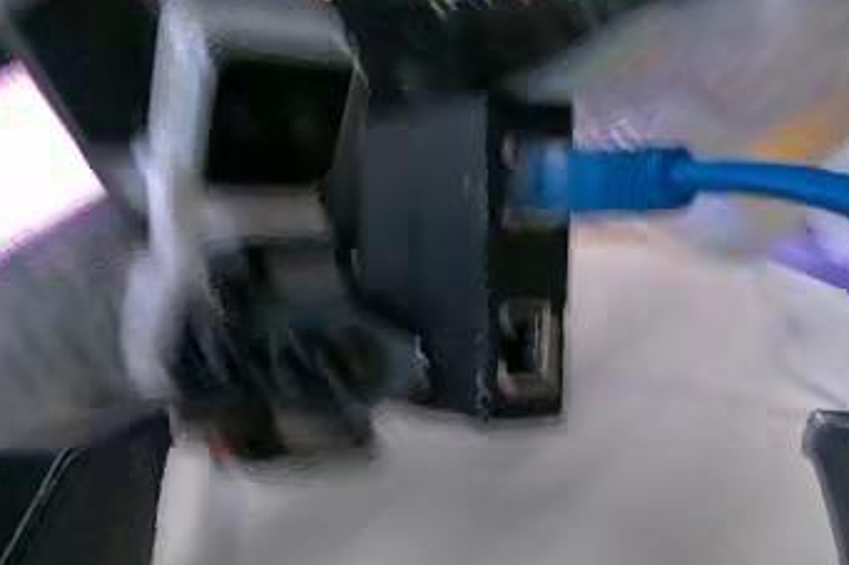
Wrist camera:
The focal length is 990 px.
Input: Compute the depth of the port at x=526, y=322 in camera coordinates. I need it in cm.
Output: 18.7 centimeters
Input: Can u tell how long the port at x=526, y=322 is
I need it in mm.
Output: 19 millimeters
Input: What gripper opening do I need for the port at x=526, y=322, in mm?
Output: 12 millimeters
